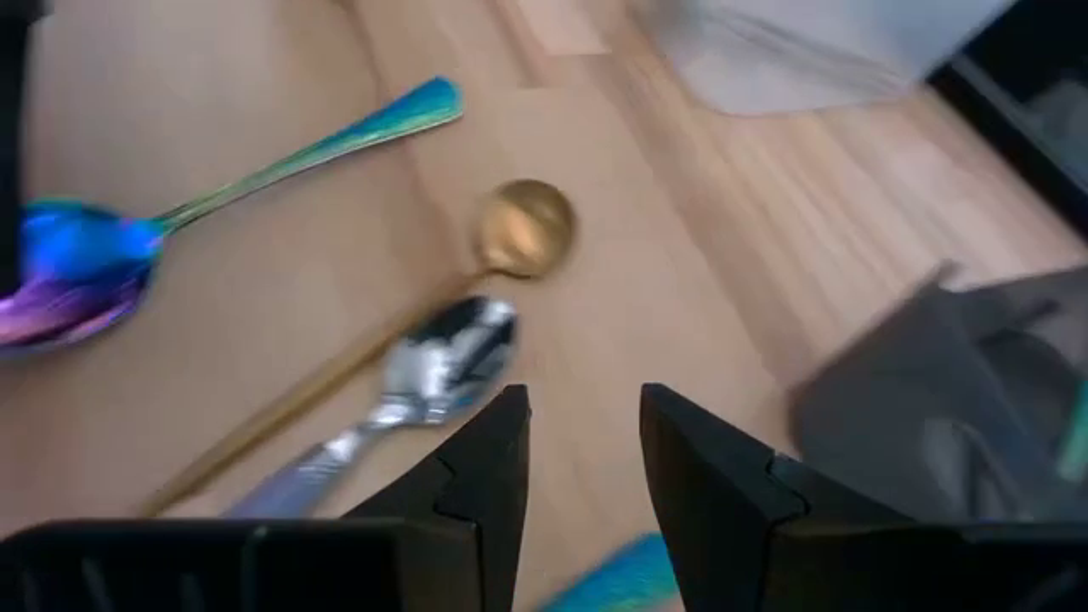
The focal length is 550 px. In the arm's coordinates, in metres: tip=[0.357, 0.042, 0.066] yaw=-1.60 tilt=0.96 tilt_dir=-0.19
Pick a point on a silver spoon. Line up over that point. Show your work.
Silver spoon: at (447, 362)
Going straight down, the gripper lands at: (515, 506)
Offset right in the image ≈ -0.027 m
Offset up in the image ≈ 0.042 m
Image right, in the arm's axes = (cos(yaw), sin(yaw)) = (cos(-1.60), sin(-1.60)) = (-0.029, -1.000)
Image up, in the arm's axes = (-sin(yaw), cos(yaw)) = (1.000, -0.029)
Move = offset right * image right + offset up * image up = -0.027 * (-0.029, -1.000) + 0.042 * (1.000, -0.029) = (0.043, 0.026) m
New position = tip + move = (0.357, 0.042) + (0.043, 0.026) = (0.400, 0.068) m
Length of the move = sqrt(0.043^2 + 0.026^2) = 0.050 m
Lined up before the move (within 0.02 m)? 0.050 >= 0.02, so no
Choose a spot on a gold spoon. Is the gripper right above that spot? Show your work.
Gold spoon: at (527, 226)
Going straight down, the gripper lands at: (515, 506)
Offset right in the image ≈ -0.002 m
Offset up in the image ≈ 0.104 m
Image right, in the arm's axes = (cos(yaw), sin(yaw)) = (cos(-1.60), sin(-1.60)) = (-0.029, -1.000)
Image up, in the arm's axes = (-sin(yaw), cos(yaw)) = (1.000, -0.029)
Move = offset right * image right + offset up * image up = -0.002 * (-0.029, -1.000) + 0.104 * (1.000, -0.029) = (0.104, -0.001) m
New position = tip + move = (0.357, 0.042) + (0.104, -0.001) = (0.461, 0.041) m
Length of the move = sqrt(0.104^2 + (-0.001)^2) = 0.104 m
Lined up (within 0.02 m)? 0.104 >= 0.02, so no
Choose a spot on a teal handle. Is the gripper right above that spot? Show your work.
Teal handle: at (429, 107)
Going straight down, the gripper lands at: (515, 506)
Offset right in the image ≈ -0.048 m
Offset up in the image ≈ 0.173 m
Image right, in the arm's axes = (cos(yaw), sin(yaw)) = (cos(-1.60), sin(-1.60)) = (-0.029, -1.000)
Image up, in the arm's axes = (-sin(yaw), cos(yaw)) = (1.000, -0.029)
Move = offset right * image right + offset up * image up = -0.048 * (-0.029, -1.000) + 0.173 * (1.000, -0.029) = (0.174, 0.043) m
New position = tip + move = (0.357, 0.042) + (0.174, 0.043) = (0.531, 0.085) m
Length of the move = sqrt(0.174^2 + 0.043^2) = 0.179 m
Lined up (within 0.02 m)? 0.179 >= 0.02, so no
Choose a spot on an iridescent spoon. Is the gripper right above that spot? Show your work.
Iridescent spoon: at (92, 249)
Going straight down, the gripper lands at: (515, 506)
Offset right in the image ≈ -0.136 m
Offset up in the image ≈ 0.061 m
Image right, in the arm's axes = (cos(yaw), sin(yaw)) = (cos(-1.60), sin(-1.60)) = (-0.029, -1.000)
Image up, in the arm's axes = (-sin(yaw), cos(yaw)) = (1.000, -0.029)
Move = offset right * image right + offset up * image up = -0.136 * (-0.029, -1.000) + 0.061 * (1.000, -0.029) = (0.065, 0.134) m
New position = tip + move = (0.357, 0.042) + (0.065, 0.134) = (0.422, 0.176) m
Length of the move = sqrt(0.065^2 + 0.134^2) = 0.149 m
Lined up (within 0.02 m)? 0.149 >= 0.02, so no
